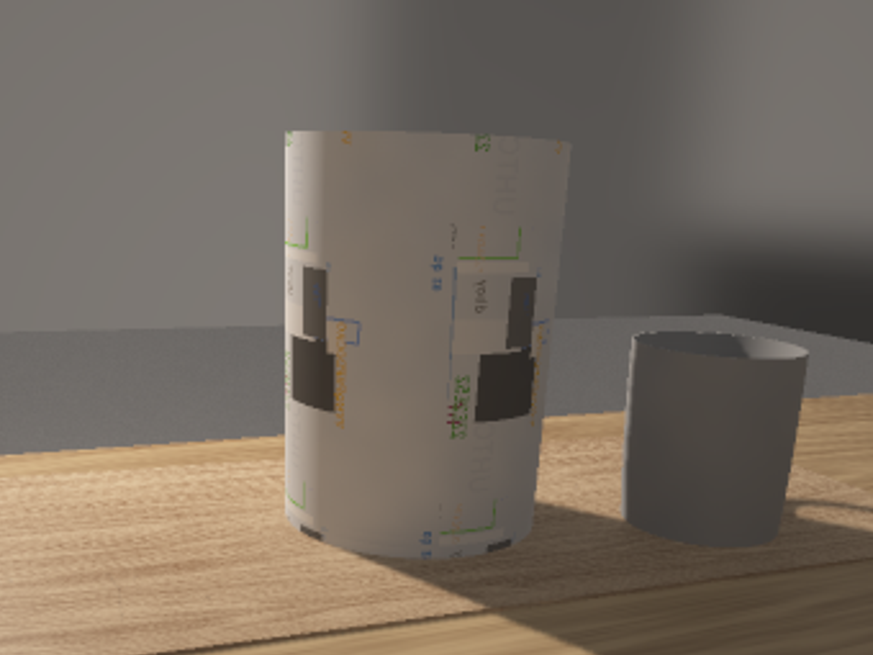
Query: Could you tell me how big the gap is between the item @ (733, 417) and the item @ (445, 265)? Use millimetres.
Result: about 42 millimetres
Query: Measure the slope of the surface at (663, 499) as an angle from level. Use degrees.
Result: about 87°
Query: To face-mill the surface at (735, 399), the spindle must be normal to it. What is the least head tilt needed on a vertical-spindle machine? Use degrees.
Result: about 90°
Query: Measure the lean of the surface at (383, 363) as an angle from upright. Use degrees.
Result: about 1°
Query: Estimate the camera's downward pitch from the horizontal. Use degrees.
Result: about 8°
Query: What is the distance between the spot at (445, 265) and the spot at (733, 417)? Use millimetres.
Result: about 150 millimetres
